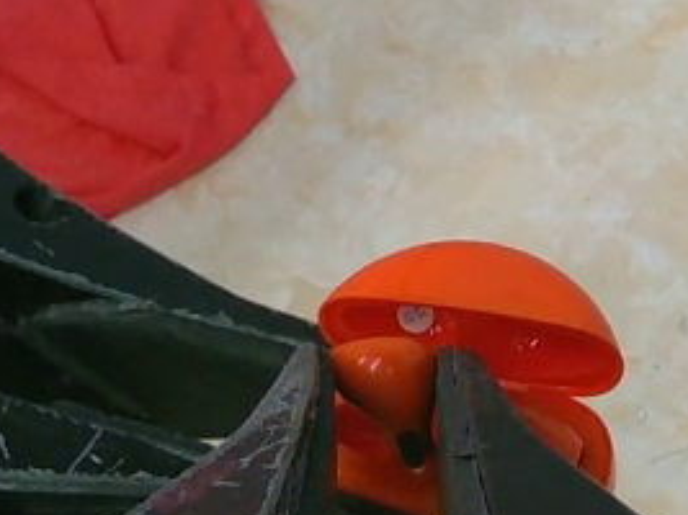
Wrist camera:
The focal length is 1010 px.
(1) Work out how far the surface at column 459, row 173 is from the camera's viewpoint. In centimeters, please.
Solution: 51.7 centimeters
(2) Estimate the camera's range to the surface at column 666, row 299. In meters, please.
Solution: 0.447 meters
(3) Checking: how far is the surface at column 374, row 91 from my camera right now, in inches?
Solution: 22.2 inches
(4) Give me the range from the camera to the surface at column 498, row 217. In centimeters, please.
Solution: 49.7 centimeters
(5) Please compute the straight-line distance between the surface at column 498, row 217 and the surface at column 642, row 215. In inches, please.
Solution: 2.8 inches
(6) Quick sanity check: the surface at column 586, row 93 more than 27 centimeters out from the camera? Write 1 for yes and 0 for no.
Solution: 1
